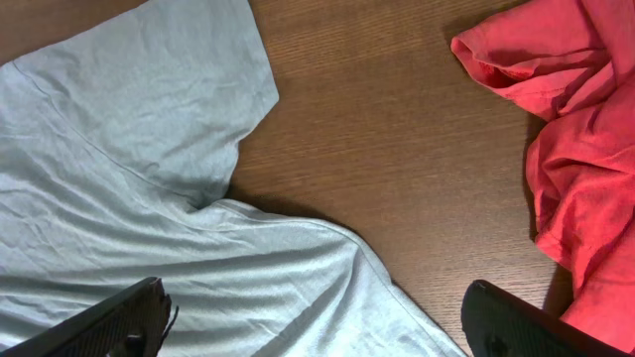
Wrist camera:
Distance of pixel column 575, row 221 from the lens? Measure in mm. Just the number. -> 233
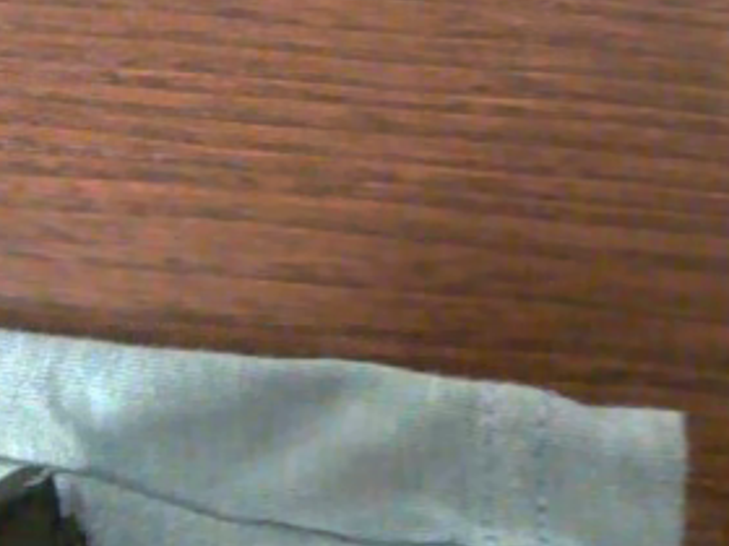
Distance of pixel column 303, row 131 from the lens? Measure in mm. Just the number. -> 104
